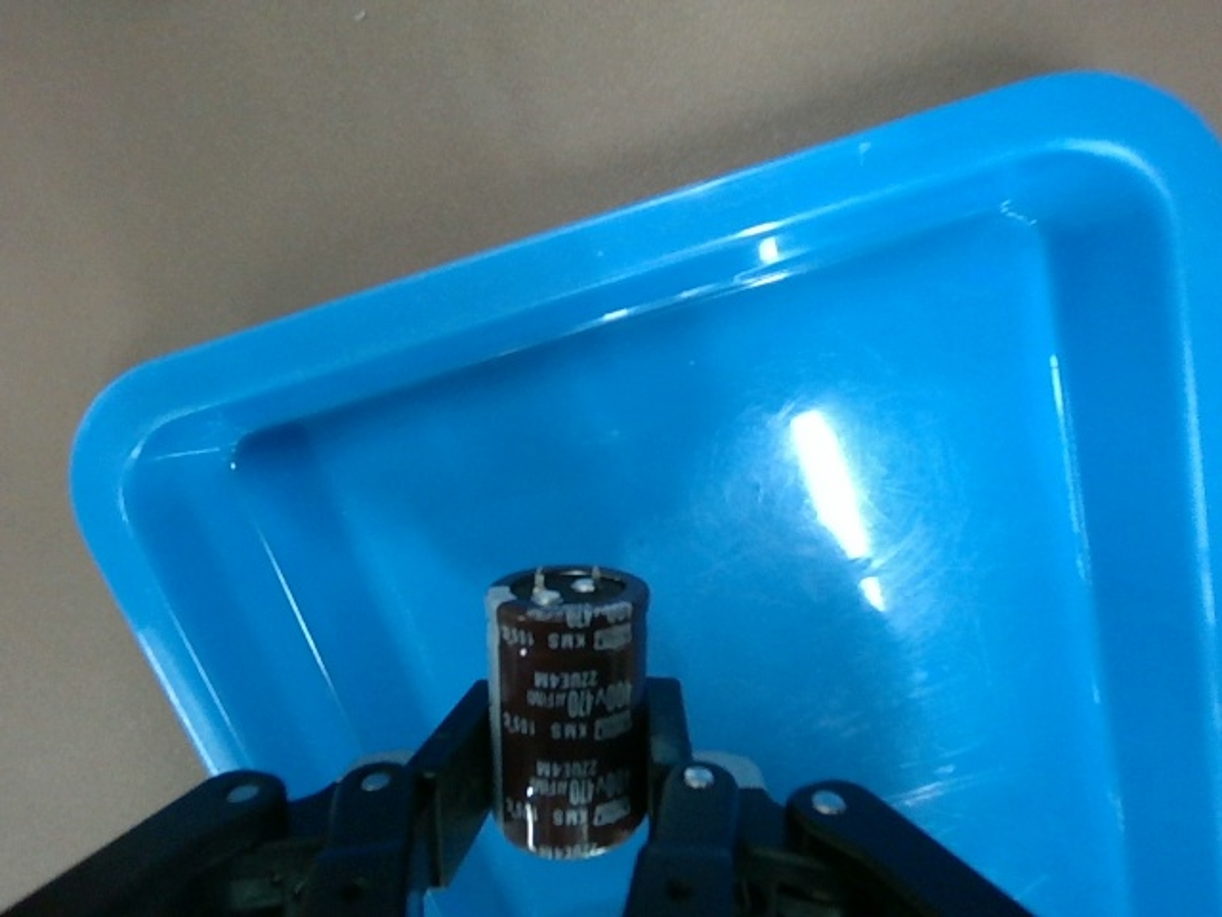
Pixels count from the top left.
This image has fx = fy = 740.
Tell me how long the electrolytic capacitor is, end to end.
1. 171 millimetres 2. 52 millimetres 3. 95 millimetres 4. 310 millimetres
2.
Please tell me the depth of the electrolytic capacitor as seen from the camera.
1. 128 millimetres 2. 70 millimetres 3. 233 millimetres 4. 427 millimetres
1.
Does the electrolytic capacitor surpass 13 millimetres in width?
1. Yes 2. No
1.
